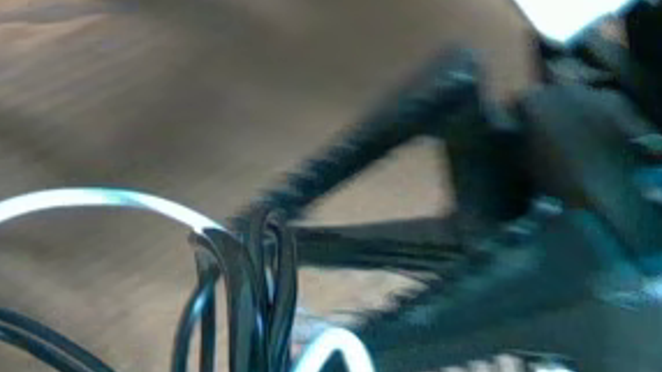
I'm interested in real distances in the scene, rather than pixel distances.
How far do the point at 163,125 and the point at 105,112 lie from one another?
0.080ft

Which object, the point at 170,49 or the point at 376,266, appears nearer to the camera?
the point at 376,266

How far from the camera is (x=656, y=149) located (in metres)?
0.143

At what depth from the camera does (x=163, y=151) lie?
298 mm

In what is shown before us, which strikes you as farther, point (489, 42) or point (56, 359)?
point (489, 42)

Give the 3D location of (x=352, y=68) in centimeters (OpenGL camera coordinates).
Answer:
(1.0, 5.7, -37.8)

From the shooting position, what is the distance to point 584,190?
13.4cm

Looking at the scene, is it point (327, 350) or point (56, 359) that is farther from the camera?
point (56, 359)

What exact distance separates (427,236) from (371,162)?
30 mm

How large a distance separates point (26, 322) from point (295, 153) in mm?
142

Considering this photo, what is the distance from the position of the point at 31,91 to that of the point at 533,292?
0.705ft

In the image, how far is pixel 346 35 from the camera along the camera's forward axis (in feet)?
1.256

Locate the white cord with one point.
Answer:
[42,204]

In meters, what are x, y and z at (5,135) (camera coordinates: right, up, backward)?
(-0.117, 0.018, -0.262)

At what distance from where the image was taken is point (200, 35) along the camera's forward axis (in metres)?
0.330

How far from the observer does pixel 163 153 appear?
0.298 m

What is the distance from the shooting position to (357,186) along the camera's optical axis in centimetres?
35.2

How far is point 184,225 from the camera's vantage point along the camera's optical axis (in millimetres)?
290
